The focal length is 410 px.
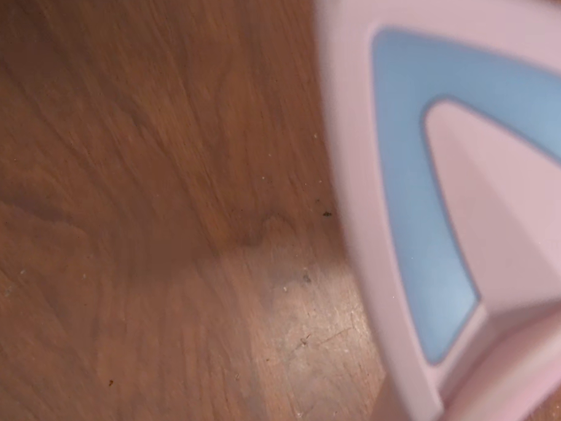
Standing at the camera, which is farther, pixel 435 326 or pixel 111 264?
pixel 111 264

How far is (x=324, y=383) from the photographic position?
23.2 centimetres

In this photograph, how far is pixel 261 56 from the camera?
0.194 metres

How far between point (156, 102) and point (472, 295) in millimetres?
170

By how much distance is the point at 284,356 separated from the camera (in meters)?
0.226

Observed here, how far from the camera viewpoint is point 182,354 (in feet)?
0.724

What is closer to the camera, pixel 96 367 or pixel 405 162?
pixel 405 162

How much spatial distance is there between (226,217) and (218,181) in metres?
0.016

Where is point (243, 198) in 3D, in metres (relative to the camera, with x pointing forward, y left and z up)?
(0.207, 0.015, 0.005)

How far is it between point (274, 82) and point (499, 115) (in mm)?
157

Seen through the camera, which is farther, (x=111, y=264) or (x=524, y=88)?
(x=111, y=264)

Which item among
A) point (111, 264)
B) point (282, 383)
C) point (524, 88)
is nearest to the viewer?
point (524, 88)

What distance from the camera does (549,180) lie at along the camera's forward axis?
47 mm

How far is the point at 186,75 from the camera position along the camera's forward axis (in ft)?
0.637

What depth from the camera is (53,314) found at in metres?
0.212

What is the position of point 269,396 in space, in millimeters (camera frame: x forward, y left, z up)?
(231, 5, -97)

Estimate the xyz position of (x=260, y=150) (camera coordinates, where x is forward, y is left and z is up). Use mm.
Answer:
(203, 7, 25)

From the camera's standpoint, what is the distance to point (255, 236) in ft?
0.693

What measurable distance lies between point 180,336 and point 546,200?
199mm

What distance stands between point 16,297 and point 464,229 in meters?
0.209

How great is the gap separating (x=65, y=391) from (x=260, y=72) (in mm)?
167

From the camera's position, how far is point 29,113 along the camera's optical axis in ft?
0.636

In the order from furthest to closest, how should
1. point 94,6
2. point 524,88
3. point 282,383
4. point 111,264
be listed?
point 282,383 > point 111,264 > point 94,6 > point 524,88
